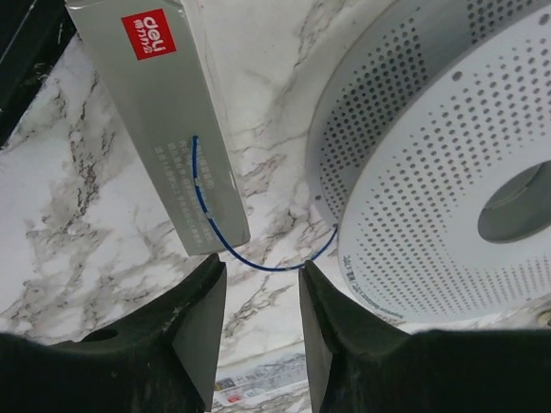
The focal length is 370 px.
What's the depth to pixel (241, 19), in centimeters?
Answer:
16.7
What's the depth to pixel (279, 37), in centimeters?
Answer:
17.5
What's the depth to pixel (181, 223), in centimeters?
Answer:
16.3
What's the depth to pixel (510, 108), in centimeters?
Answer:
14.0
What's the depth to pixel (165, 361), in centimeters?
Answer:
6.8
What's the depth to pixel (392, 111), in centimeters?
Answer:
21.0
camera to pixel (10, 308) distance pls
Report lengths in centimeters.
Answer:
25.6
What's the distance between pixel (392, 111) and pixel (10, 308), in centimeters?
Answer:
28.4
